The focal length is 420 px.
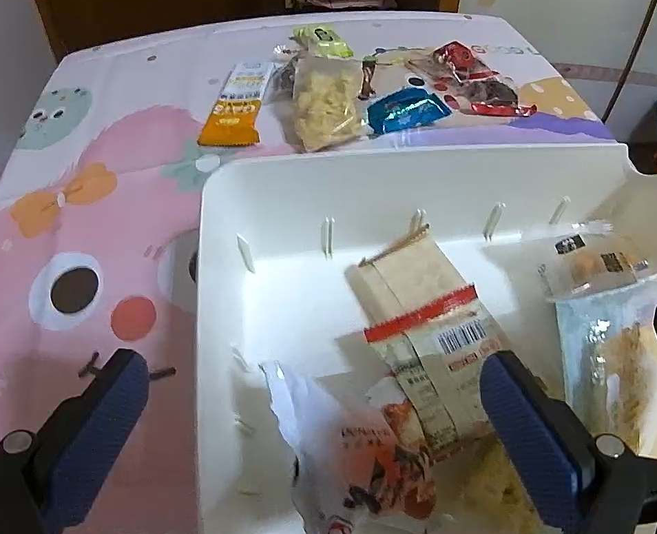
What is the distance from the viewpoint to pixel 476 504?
0.608ft

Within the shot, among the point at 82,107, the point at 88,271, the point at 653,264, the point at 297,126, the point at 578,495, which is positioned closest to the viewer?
the point at 578,495

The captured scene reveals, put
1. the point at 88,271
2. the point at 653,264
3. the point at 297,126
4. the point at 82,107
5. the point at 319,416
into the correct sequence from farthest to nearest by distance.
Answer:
the point at 82,107 → the point at 297,126 → the point at 88,271 → the point at 653,264 → the point at 319,416

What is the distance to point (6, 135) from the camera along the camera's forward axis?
98.2cm

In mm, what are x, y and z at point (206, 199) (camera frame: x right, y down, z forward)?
(-60, -33, 201)

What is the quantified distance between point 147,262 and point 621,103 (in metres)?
1.615

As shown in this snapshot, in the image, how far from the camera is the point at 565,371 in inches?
7.17

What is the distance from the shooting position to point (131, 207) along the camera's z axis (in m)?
0.309

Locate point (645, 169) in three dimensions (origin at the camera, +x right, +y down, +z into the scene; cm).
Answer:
(130.2, -36.5, 133.9)

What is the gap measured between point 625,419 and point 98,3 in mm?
1709

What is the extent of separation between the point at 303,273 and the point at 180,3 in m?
1.438

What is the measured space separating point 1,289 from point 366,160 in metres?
0.295

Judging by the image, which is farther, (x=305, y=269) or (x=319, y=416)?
(x=305, y=269)

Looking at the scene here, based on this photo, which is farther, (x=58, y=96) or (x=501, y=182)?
(x=58, y=96)

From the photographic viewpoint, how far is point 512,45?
0.473 meters

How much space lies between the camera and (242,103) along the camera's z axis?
0.351m

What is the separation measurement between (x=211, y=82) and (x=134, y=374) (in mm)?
383

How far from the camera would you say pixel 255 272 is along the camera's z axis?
27.3 centimetres

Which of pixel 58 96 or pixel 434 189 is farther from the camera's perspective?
pixel 58 96

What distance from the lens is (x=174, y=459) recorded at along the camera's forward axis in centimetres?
21.1

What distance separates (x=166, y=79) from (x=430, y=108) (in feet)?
0.926

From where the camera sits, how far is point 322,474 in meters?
0.146

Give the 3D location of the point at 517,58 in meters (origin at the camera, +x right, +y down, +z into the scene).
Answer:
(0.245, -0.260, 0.453)
